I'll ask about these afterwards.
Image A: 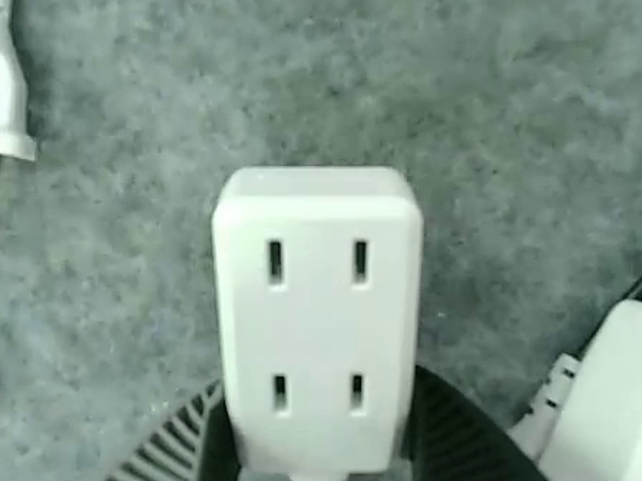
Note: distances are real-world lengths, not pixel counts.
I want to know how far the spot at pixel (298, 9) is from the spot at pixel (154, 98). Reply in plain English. distance from the spot at pixel (298, 9) to the spot at pixel (154, 98) is roughly 3.1 cm
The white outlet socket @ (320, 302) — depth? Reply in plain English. The white outlet socket @ (320, 302) is at a depth of 9.8 cm.
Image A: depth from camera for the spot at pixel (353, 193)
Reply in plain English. Seen from the camera, the spot at pixel (353, 193) lies at a depth of 9.5 cm.
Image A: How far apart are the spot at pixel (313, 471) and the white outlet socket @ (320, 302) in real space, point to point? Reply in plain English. The real-world distance between the spot at pixel (313, 471) and the white outlet socket @ (320, 302) is approximately 3.3 cm.
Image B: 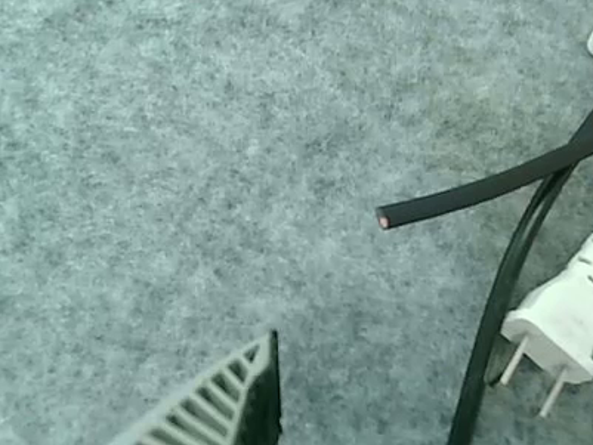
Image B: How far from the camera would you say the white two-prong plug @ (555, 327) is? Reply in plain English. The white two-prong plug @ (555, 327) has a depth from the camera of 14.1 cm.
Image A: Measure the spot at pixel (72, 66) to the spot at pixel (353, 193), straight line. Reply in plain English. The spot at pixel (353, 193) lies at a distance from the spot at pixel (72, 66) of about 6.1 cm.
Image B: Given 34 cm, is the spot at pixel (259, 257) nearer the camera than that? Yes.
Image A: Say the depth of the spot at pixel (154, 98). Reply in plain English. The distance between the lens and the spot at pixel (154, 98) is 12.2 cm.
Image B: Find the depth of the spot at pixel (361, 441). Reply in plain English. The camera sees the spot at pixel (361, 441) at a depth of 14.8 cm.
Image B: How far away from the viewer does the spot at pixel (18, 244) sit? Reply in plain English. The distance from the camera to the spot at pixel (18, 244) is 14.7 cm.
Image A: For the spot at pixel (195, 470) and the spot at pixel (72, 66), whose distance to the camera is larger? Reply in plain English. Of the pair the spot at pixel (195, 470) and the spot at pixel (72, 66), the one farther out is the spot at pixel (72, 66).
